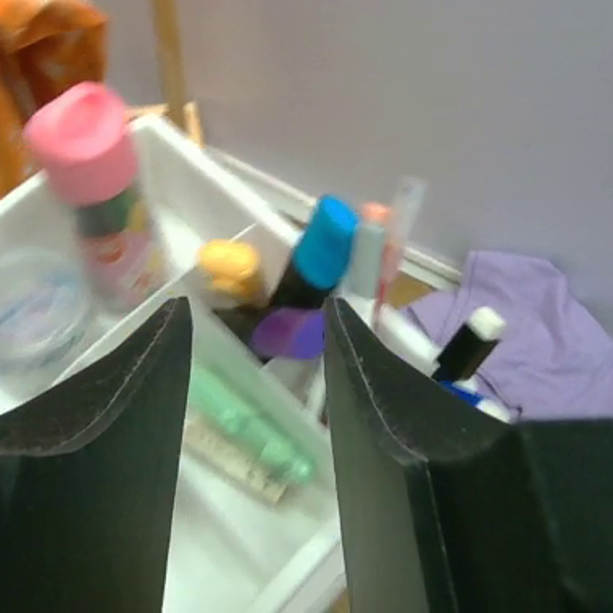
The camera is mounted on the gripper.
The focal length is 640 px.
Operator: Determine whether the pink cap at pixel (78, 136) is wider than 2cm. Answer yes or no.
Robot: yes
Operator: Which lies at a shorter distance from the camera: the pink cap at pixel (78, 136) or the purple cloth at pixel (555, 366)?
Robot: pink cap
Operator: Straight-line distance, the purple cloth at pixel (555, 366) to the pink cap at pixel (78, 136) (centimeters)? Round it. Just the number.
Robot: 44
